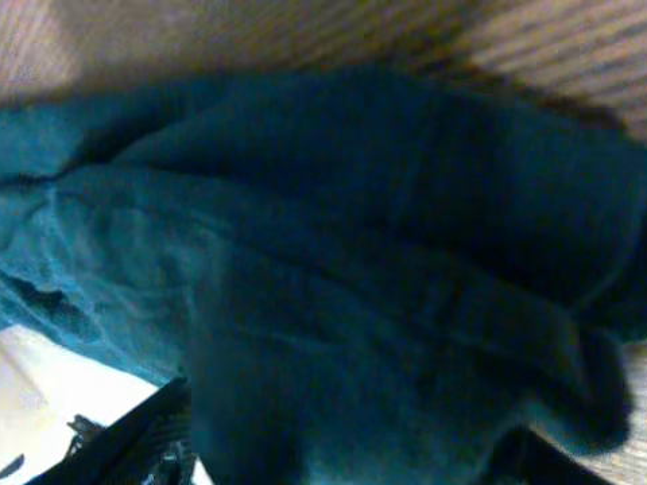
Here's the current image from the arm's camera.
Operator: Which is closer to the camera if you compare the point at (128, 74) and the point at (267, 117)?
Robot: point at (267, 117)
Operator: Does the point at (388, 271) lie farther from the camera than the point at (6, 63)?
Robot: no
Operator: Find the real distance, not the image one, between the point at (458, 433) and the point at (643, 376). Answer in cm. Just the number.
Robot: 3.1
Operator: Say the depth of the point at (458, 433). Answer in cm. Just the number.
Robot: 6.4
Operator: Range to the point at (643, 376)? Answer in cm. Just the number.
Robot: 6.8
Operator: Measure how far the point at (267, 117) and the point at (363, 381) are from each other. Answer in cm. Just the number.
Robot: 4.7
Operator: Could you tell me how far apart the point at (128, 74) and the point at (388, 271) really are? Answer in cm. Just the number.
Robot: 8.0
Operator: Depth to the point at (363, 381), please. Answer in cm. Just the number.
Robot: 6.9
